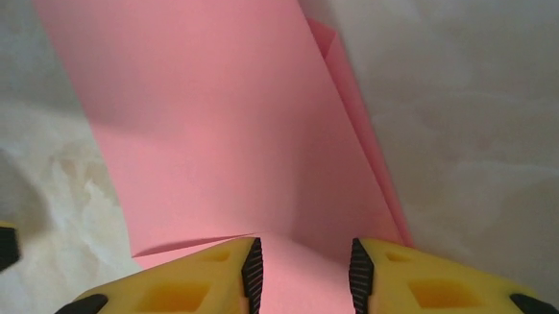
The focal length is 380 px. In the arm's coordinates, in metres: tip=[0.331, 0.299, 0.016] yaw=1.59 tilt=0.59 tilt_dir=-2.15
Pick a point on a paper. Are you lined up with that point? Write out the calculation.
Paper: at (229, 134)
Where the gripper would land: (321, 245)
Error right in the image ≈ -0.028 m
Error up in the image ≈ 0.028 m
Image right, in the arm's axes = (cos(yaw), sin(yaw)) = (cos(1.59), sin(1.59)) = (-0.019, 1.000)
Image up, in the arm's axes = (-sin(yaw), cos(yaw)) = (-1.000, -0.019)
Move = error right × image right + error up × image up = -0.028 × (-0.019, 1.000) + 0.028 × (-1.000, -0.019) = (-0.027, -0.029) m
New position = tip + move = (0.331, 0.299) + (-0.027, -0.029) = (0.304, 0.270) m
Length of the move = √((-0.027)² + (-0.029)²) = 0.040 m
Lined up (within 0.02 m)? 0.040 ≥ 0.02, so no
